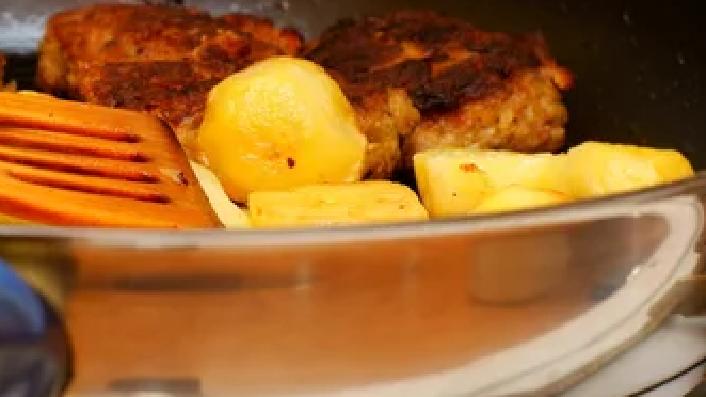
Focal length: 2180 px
Q: If you measured from the camera, would the meat patty @ (154,58) or the potato slice @ (338,205) be closer?
A: The potato slice
Q: The meat patty @ (154,58) and the potato slice @ (338,205): distance, in centimeters? A rough figure will do.
A: 9 cm
Q: What is the maximum extent of the potato slice @ (338,205), in centimeters? A rough figure will do.
A: 4 cm
